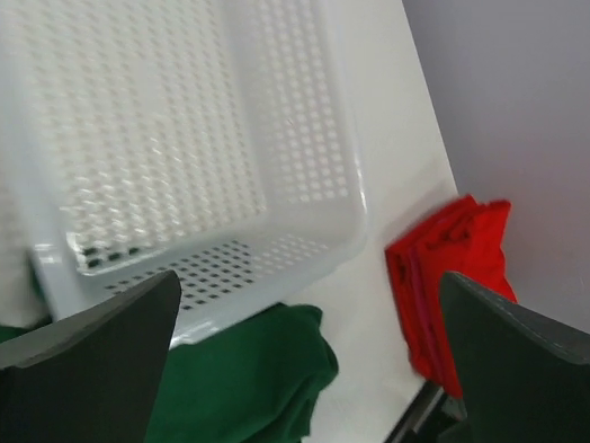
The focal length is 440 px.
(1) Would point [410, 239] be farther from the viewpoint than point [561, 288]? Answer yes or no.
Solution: no
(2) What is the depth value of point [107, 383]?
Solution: 10.0 cm
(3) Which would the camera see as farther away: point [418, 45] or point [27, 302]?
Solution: point [418, 45]
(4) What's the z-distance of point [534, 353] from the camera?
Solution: 8.3 cm
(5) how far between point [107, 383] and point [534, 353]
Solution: 9.1 cm
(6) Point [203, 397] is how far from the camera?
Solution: 32.8 cm
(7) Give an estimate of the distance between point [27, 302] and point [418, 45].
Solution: 62.0 cm
